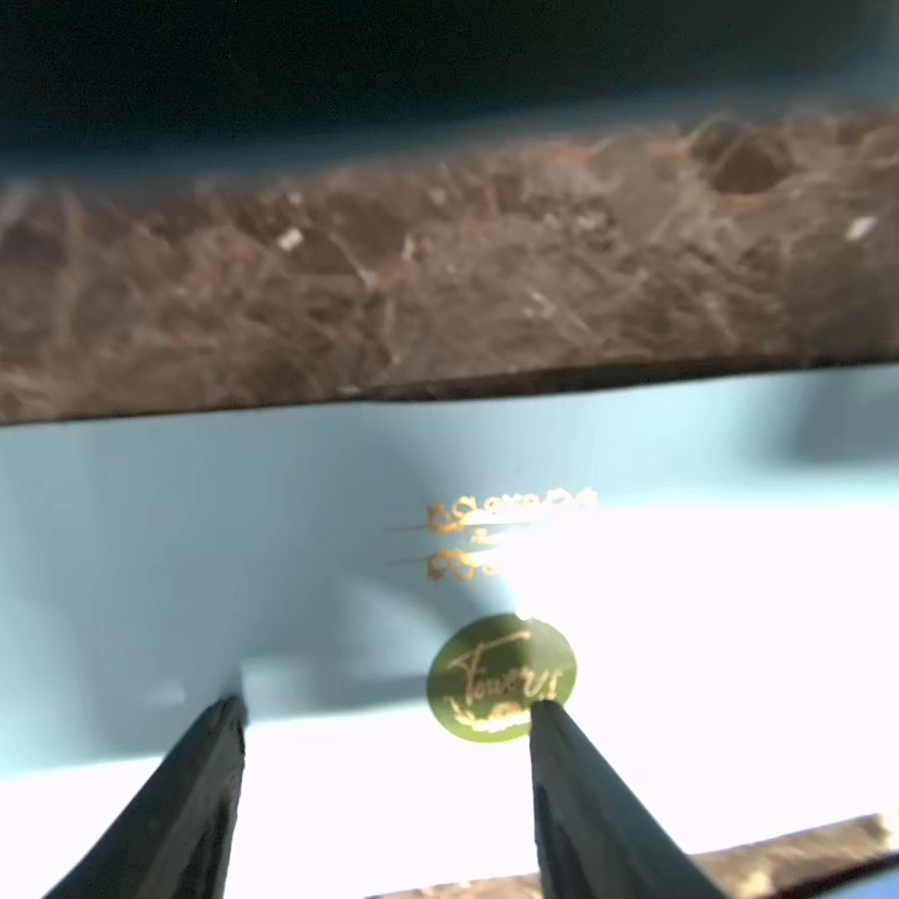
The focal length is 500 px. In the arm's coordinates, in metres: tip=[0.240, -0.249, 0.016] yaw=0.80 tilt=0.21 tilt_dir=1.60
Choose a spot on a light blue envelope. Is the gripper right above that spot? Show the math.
Light blue envelope: at (84, 575)
Going straight down, the gripper lands at: (373, 710)
Gap right in the picture ≈ -0.048 m
Gap up in the picture ≈ 0.032 m
Picture right, in the arm's axes = (cos(yaw), sin(yaw)) = (cos(0.80), sin(0.80)) = (0.697, 0.717)
Picture up, in the arm's axes = (-sin(yaw), cos(yaw)) = (-0.717, 0.697)
Move = gap right * picture right + gap up * picture up = -0.048 * (0.697, 0.717) + 0.032 * (-0.717, 0.697) = (-0.056, -0.012) m
New position = tip + move = (0.240, -0.249) + (-0.056, -0.012) = (0.184, -0.261) m
Length of the move = sqrt((-0.056)^2 + (-0.012)^2) = 0.057 m
Lined up (within 0.02 m)? 0.057 >= 0.02, so no
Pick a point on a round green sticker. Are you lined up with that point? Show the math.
Round green sticker: at (503, 666)
Going straight down, the gripper lands at: (373, 710)
Gap right in the picture ≈ 0.026 m
Gap up in the picture ≈ 0.007 m
Picture right, in the arm's axes = (cos(yaw), sin(yaw)) = (cos(0.80), sin(0.80)) = (0.697, 0.717)
Picture up, in the arm's axes = (-sin(yaw), cos(yaw)) = (-0.717, 0.697)
Move = gap right * picture right + gap up * picture up = 0.026 * (0.697, 0.717) + 0.007 * (-0.717, 0.697) = (0.013, 0.024) m
New position = tip + move = (0.240, -0.249) + (0.013, 0.024) = (0.253, -0.225) m
Length of the move = sqrt(0.013^2 + 0.024^2) = 0.027 m
Lined up (within 0.02 m)? 0.027 >= 0.02, so no
